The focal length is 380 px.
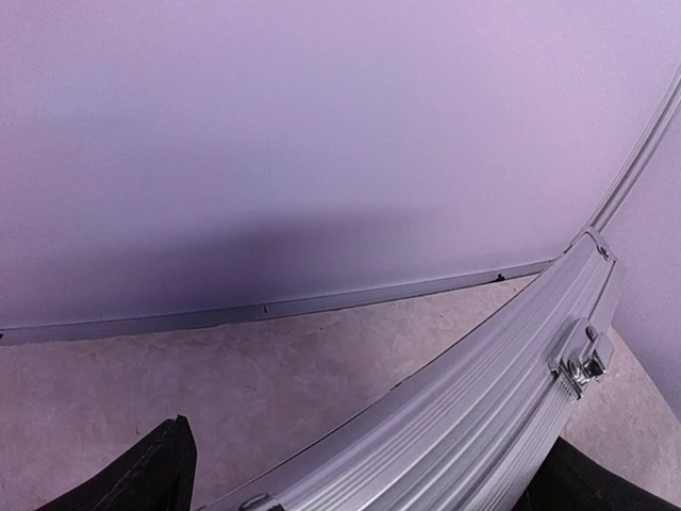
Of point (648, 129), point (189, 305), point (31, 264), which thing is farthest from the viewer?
point (648, 129)

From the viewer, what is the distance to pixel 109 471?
62 millimetres

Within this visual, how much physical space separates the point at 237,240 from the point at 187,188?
0.072 metres

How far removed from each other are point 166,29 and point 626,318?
821 mm

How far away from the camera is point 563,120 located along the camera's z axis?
384 millimetres

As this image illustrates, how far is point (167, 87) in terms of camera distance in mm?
202

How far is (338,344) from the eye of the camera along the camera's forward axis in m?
0.369

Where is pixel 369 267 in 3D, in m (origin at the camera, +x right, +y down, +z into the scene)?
(0.032, 0.013, 0.429)

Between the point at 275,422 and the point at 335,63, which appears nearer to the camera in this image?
the point at 335,63

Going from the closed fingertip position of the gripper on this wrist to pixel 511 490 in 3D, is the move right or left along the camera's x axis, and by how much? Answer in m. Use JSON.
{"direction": "right", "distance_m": 0.032}

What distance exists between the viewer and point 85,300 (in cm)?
28.7

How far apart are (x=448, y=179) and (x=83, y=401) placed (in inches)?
15.79

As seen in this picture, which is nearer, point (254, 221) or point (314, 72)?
point (314, 72)

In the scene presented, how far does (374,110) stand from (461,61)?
0.088m

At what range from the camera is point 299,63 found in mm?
228

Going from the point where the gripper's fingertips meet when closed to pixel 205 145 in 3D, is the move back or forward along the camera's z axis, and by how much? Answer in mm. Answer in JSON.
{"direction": "forward", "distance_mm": 149}

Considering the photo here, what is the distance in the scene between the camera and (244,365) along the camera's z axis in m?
0.319

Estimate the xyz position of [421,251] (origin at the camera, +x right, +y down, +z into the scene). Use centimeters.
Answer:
(9.7, -0.5, 45.0)

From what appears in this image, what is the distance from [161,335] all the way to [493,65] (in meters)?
0.387

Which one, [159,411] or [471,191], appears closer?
[159,411]

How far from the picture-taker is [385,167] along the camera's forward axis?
330 millimetres

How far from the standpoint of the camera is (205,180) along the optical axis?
0.865 feet

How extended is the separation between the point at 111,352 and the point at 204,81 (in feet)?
0.780

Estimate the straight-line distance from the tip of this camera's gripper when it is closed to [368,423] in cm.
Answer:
3.3

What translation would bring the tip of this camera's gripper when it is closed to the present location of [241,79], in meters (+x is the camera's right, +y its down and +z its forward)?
(-0.067, -0.165, 0.126)

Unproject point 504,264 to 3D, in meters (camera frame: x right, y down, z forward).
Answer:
(0.269, 0.014, 0.581)

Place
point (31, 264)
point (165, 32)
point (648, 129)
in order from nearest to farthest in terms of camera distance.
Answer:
point (165, 32) < point (31, 264) < point (648, 129)
